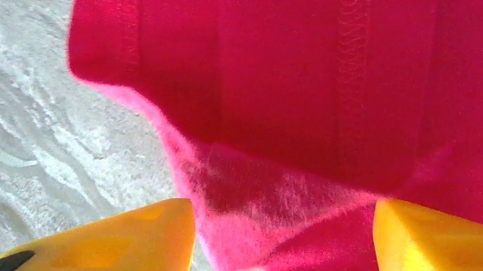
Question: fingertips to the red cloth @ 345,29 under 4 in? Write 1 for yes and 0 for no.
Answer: 1

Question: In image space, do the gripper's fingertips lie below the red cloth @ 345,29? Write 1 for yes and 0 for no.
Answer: 1

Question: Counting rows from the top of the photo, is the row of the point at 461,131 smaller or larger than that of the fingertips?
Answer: smaller

